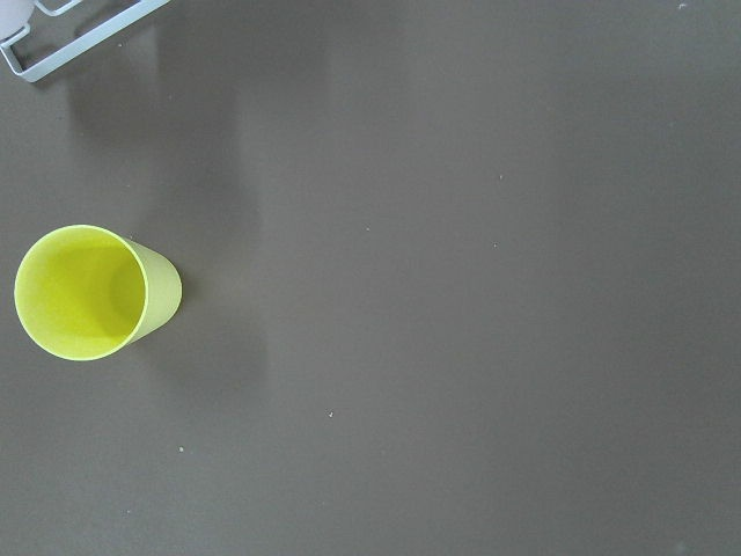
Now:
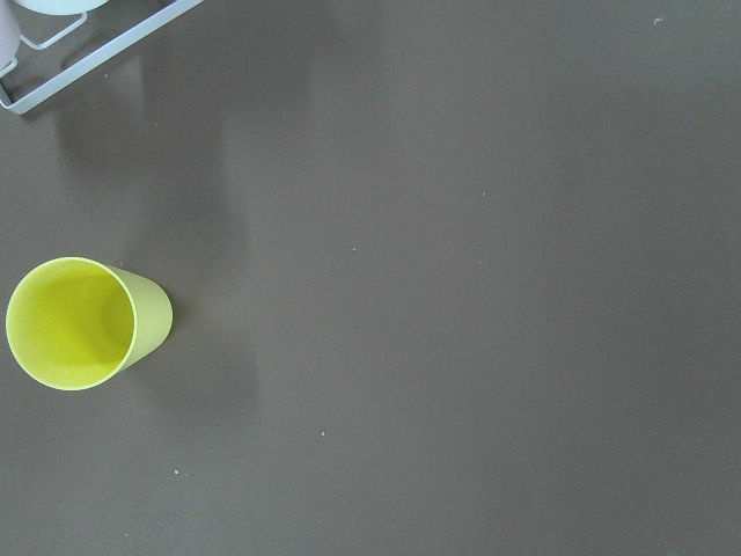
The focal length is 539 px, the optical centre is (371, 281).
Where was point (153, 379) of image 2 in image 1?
[160, 355]
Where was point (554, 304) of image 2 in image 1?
[568, 290]
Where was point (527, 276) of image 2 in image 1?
[542, 261]
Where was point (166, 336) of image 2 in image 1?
[175, 311]
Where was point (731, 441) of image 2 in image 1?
out of view
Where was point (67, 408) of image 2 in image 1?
[72, 382]
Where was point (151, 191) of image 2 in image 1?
[163, 164]
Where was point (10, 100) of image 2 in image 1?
[22, 67]
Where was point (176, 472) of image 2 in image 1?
[181, 449]
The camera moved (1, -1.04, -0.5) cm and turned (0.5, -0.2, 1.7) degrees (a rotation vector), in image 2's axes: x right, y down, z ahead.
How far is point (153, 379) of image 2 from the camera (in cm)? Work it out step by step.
Match in image 1: (160, 355)
Lens distortion: small
Without the rotation = (160, 355) rotated by (-0.5, 0.2, -1.7) degrees = (164, 366)
Shift in y = 366 - 379 = -13 px
Pixels from centre = 366 - 281 = 85 px
Depth = (focal length * move down - pixels from centre * move ahead) / shift = (539 * (-1.04) - 85 * (-0.5)) / (-13) = (-560.56 - (-42.5)) / (-13) = -518.06 / (-13) = 39.9 cm
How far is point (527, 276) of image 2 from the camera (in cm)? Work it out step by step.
Match in image 1: (542, 261)
Lens distortion: small
Without the rotation = (542, 261) rotated by (-0.5, 0.2, -1.7) degrees = (543, 261)
Shift in x = 543 - 527 = 16 px
Pixels from centre = 543 - 371 = 172 px
Depth = (focal length * move right - pixels from centre * move ahead) / shift = (539 * 1 - 172 * (-0.5)) / 16 = (539 - (-86)) / 16 = 625 / 16 = 39.1 cm
